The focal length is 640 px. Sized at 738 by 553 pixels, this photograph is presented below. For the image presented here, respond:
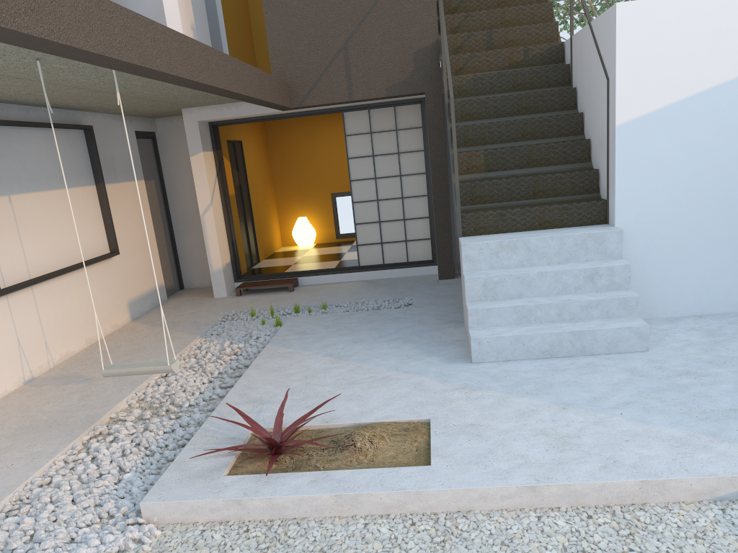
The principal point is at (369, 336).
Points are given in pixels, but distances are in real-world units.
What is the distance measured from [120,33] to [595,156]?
3.67 m

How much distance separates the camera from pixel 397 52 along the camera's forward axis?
21.3 feet

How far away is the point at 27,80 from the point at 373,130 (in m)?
4.09

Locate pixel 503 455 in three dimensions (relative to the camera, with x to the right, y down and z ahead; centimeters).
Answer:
(64, 57, 303)

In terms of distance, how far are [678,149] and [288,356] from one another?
3221mm

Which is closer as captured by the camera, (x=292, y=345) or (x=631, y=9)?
(x=631, y=9)

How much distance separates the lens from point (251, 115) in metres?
7.20

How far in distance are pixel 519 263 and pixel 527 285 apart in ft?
0.78

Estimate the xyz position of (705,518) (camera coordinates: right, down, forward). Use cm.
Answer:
(137, 74, 258)

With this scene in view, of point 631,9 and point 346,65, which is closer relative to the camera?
point 631,9

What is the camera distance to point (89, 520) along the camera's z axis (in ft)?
9.86

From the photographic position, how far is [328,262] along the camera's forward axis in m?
8.64

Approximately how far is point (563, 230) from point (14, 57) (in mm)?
3729

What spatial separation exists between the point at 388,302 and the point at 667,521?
418 cm

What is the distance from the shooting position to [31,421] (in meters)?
4.29

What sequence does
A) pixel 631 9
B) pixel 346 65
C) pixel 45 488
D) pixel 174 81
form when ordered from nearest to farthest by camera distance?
pixel 45 488 < pixel 174 81 < pixel 631 9 < pixel 346 65

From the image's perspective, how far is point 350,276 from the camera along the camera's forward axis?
310 inches

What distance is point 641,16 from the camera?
4318mm

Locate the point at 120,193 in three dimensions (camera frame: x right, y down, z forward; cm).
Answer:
(-271, -157, 695)

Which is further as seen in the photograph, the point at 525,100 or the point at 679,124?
the point at 525,100

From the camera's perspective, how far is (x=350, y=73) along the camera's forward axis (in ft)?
21.6

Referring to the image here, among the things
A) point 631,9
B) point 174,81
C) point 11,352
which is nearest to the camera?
point 174,81

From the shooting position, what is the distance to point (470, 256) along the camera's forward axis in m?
4.72
